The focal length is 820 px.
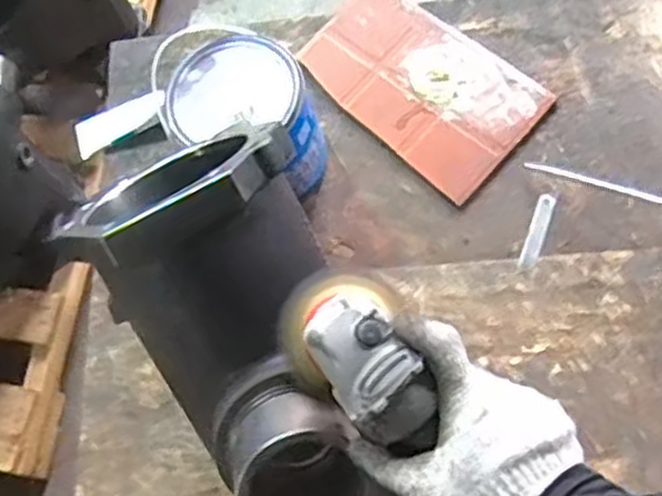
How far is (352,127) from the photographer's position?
1.036 meters

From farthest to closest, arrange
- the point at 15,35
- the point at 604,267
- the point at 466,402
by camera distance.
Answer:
the point at 15,35, the point at 604,267, the point at 466,402

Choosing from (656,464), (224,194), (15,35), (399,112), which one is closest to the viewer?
(224,194)

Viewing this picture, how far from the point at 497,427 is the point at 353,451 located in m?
0.097

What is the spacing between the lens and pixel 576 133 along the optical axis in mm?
1003

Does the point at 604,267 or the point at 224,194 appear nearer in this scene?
the point at 224,194

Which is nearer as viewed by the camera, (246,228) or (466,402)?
(466,402)

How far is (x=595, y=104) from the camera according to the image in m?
1.011

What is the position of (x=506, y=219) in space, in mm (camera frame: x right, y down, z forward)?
(206, -34, 975)

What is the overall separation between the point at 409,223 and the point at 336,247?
9.3cm

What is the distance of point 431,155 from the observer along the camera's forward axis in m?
1.001

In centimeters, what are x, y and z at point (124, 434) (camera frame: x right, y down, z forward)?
(-23.9, 21.6, 95.0)

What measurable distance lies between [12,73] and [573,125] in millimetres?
914

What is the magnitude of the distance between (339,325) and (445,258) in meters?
0.465

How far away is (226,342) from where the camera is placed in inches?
24.24

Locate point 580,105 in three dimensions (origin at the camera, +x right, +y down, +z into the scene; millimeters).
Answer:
(306, -175, 1015)

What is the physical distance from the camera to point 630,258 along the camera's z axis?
0.929 meters

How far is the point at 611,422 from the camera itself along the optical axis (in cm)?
86.6

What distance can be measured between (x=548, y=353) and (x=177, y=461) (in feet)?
1.417

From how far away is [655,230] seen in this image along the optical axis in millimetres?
934

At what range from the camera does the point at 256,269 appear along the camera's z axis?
0.599 metres

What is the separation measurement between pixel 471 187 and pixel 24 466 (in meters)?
0.904

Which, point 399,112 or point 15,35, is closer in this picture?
point 399,112
